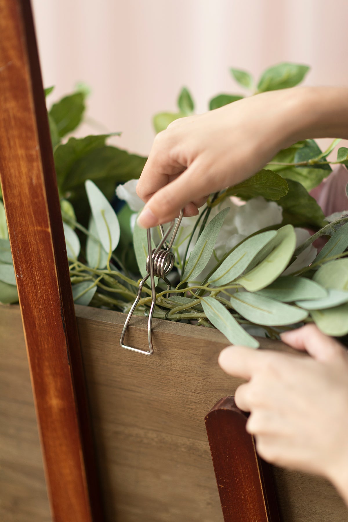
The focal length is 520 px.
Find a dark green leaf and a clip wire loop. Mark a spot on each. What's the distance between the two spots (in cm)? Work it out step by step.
Dark green leaf: at (261, 186), depth ≈ 42.4 cm
Clip wire loop: at (154, 270), depth ≈ 41.4 cm
Offset in the image plane ≈ 11.2 cm
Depth offset = 42.4 - 41.4 = 1.0 cm
Straight-line distance = sqrt(offset in the image plane^2 + depth offset^2) = sqrt(11.2^2 + 1.0^2) = 11.2 cm
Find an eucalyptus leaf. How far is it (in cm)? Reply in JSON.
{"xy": [204, 247], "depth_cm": 41.7}
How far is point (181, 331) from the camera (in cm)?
41.0
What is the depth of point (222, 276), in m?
0.40
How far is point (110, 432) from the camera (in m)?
0.50
